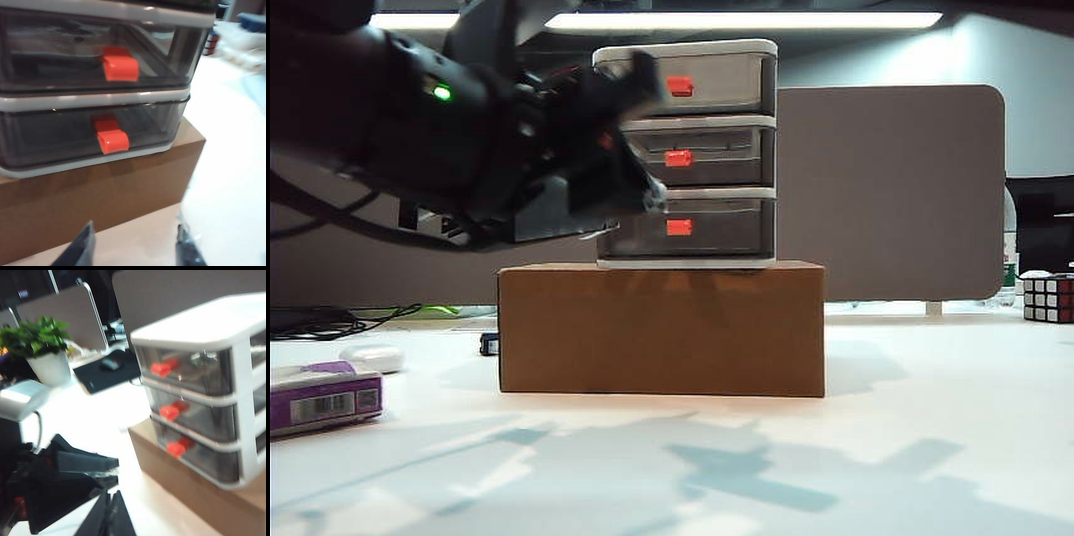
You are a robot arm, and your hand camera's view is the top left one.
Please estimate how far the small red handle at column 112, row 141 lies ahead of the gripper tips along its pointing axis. 6.7 centimeters
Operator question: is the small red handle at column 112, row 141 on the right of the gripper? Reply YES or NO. NO
